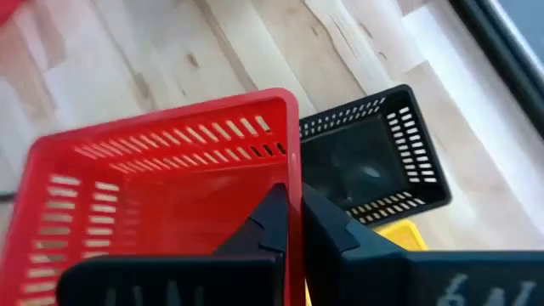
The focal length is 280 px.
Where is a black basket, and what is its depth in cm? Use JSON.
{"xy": [371, 165], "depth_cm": 30.0}
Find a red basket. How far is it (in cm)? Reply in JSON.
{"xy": [146, 184], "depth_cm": 17.6}
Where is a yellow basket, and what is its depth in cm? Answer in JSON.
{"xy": [401, 232], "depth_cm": 24.6}
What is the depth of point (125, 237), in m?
0.170
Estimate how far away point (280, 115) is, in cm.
11.2
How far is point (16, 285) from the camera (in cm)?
13.0
